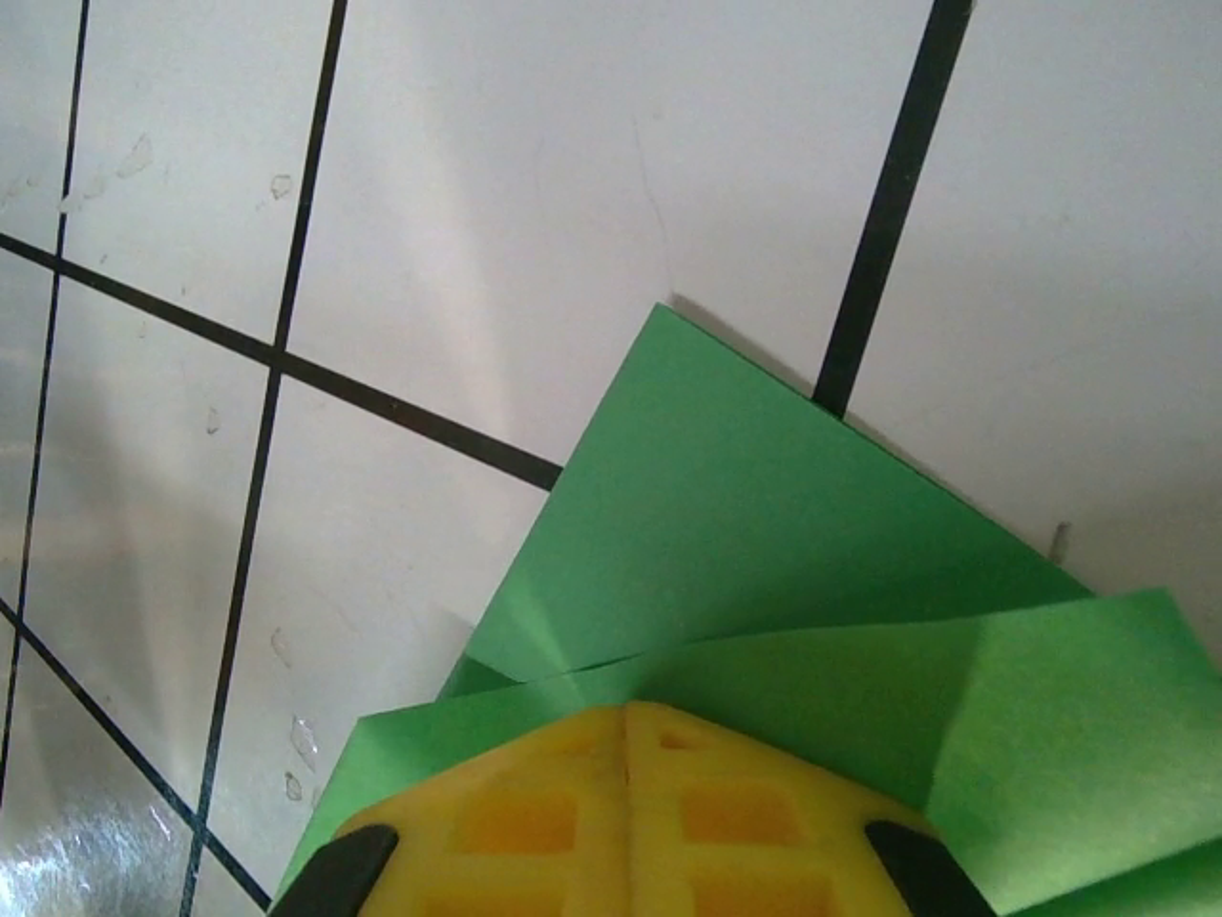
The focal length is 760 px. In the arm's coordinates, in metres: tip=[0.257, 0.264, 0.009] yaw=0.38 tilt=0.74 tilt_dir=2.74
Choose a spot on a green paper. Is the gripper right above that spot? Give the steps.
Green paper: at (1054, 734)
Going straight down, the gripper lands at: (638, 738)
Error right in the image ≈ 0.046 m
Error up in the image ≈ 0.010 m
Image right, in the arm's axes = (cos(yaw), sin(yaw)) = (cos(0.38), sin(0.38)) = (0.929, 0.371)
Image up, in the arm's axes = (-sin(yaw), cos(yaw)) = (-0.371, 0.929)
Move = error right * image right + error up * image up = 0.046 * (0.929, 0.371) + 0.010 * (-0.371, 0.929) = (0.039, 0.026) m
Goal = tip + move = (0.257, 0.264) + (0.039, 0.026) = (0.296, 0.290) m
Distance to move = sqrt(0.039^2 + 0.026^2) = 0.047 m
Lined up (within 0.02 m)? 0.047 >= 0.02, so no
